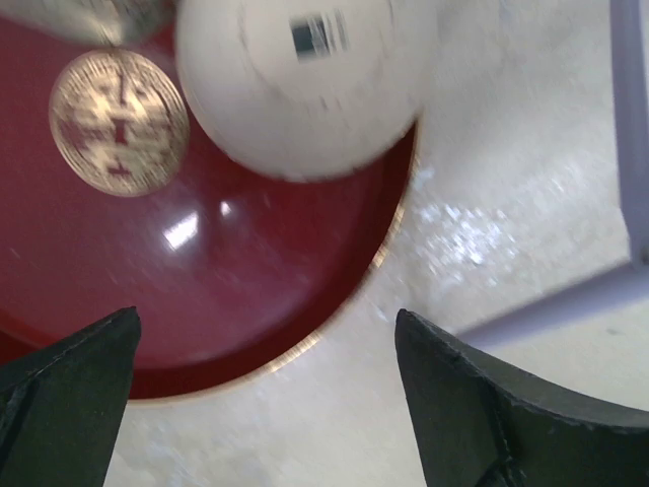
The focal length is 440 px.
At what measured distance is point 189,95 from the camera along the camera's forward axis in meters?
0.157

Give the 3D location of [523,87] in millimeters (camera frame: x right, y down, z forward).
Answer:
(105, -83, 239)

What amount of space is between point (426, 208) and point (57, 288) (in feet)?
0.706

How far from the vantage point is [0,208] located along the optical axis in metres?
0.223

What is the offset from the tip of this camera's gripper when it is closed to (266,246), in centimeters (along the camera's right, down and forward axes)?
(-1.4, -2.4, 9.6)

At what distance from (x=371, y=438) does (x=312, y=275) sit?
0.121 metres

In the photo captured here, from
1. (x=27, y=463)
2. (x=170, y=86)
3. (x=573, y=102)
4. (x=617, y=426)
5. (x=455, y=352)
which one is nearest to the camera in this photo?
(x=617, y=426)

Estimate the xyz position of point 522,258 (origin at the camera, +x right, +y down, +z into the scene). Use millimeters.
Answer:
(115, 9, 264)

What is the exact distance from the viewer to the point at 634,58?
15.6 centimetres

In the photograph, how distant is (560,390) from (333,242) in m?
0.168

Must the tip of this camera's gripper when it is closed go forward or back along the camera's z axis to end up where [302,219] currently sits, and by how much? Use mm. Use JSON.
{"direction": "forward", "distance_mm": 95}

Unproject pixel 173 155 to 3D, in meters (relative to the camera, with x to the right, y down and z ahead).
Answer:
(-0.081, -0.047, 0.226)

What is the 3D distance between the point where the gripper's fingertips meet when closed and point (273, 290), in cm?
10.4

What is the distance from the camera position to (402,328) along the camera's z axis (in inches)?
5.58

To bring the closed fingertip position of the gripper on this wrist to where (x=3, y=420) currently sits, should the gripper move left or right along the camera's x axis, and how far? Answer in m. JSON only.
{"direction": "left", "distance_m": 0.036}

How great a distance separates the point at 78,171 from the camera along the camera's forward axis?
0.731 ft

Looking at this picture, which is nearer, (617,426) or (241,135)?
(617,426)

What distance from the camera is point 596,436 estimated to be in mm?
56

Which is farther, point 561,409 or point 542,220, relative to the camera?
point 542,220

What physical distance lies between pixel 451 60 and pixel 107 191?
0.195 m

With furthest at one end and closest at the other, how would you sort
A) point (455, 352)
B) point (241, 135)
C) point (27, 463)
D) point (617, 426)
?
point (241, 135) > point (455, 352) > point (27, 463) > point (617, 426)

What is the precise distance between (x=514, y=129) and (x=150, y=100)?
19.5cm

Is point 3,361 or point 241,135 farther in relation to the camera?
point 3,361

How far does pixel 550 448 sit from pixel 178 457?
10.63 inches

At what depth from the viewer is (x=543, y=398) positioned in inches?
3.10

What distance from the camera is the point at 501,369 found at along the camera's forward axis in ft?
0.312

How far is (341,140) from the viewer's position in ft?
0.505
